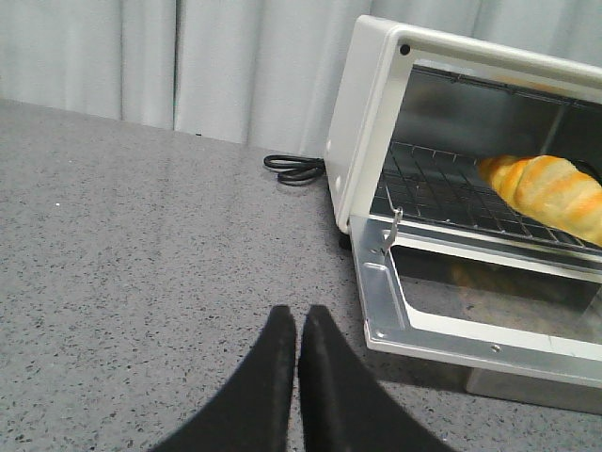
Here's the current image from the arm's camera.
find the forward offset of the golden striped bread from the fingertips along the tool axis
272 mm
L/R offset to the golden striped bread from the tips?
right 207 mm
